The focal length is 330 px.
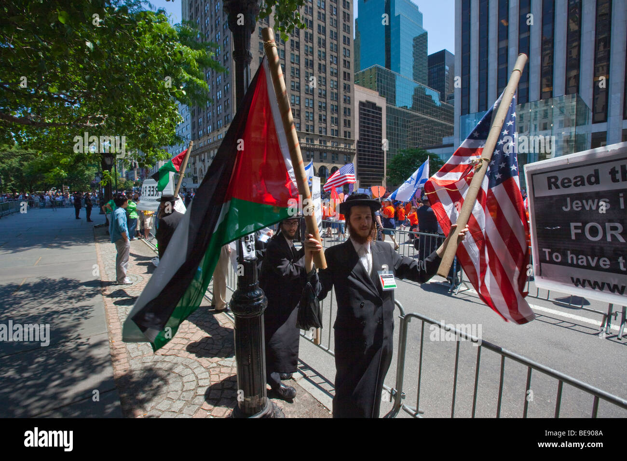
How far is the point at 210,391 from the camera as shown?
353 centimetres

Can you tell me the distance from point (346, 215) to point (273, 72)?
1.24 meters

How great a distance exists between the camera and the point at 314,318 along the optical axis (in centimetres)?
269

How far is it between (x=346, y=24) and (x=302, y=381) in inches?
3452

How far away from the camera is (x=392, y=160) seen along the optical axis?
7288cm

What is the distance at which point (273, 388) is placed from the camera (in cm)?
353

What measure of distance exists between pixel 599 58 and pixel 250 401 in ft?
196

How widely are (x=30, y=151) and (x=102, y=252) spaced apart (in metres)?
32.9

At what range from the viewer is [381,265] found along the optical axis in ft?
8.75

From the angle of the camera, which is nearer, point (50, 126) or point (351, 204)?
point (351, 204)

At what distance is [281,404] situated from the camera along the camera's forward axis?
3383 mm

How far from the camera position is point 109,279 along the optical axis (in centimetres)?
811

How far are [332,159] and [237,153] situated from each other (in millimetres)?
75006

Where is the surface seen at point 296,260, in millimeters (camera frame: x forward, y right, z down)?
(3799, -197, 342)

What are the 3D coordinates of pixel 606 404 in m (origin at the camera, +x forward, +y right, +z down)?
(3.34, 2.96, 1.76)

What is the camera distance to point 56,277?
8156mm

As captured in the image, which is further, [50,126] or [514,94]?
[50,126]

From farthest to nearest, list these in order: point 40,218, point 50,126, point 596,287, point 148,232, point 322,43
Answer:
point 322,43, point 40,218, point 148,232, point 50,126, point 596,287

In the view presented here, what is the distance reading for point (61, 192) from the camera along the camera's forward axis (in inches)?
2437

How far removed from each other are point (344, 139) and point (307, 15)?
2653cm

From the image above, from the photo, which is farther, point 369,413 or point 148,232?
point 148,232

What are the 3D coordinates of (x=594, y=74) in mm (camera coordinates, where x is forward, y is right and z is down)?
(43000, 36693, -20343)

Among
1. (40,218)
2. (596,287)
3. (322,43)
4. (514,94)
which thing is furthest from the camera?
(322,43)
